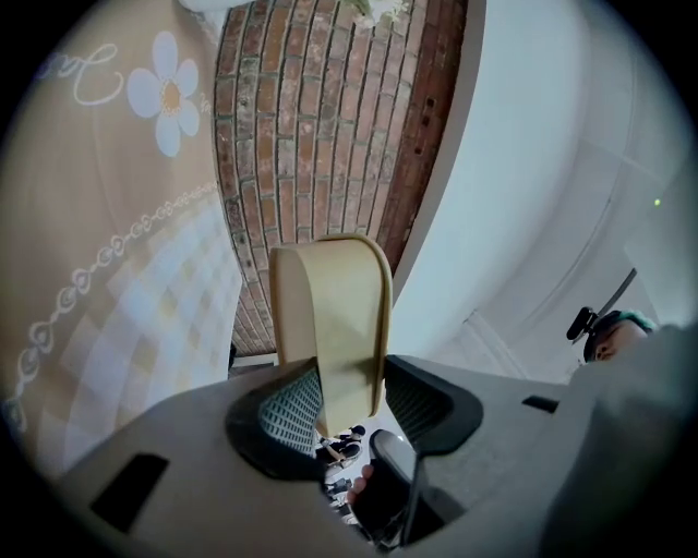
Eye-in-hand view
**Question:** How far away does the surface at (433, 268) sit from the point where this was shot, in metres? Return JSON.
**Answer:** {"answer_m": 0.79}

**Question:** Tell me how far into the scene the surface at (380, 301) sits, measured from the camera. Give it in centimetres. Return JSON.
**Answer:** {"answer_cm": 10}

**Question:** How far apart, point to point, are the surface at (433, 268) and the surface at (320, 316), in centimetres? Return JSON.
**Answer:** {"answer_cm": 84}

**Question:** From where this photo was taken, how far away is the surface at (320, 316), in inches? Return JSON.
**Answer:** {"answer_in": 3}

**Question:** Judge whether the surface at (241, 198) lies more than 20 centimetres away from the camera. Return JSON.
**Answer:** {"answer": true}

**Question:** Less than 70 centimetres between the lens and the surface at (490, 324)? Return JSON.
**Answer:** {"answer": false}

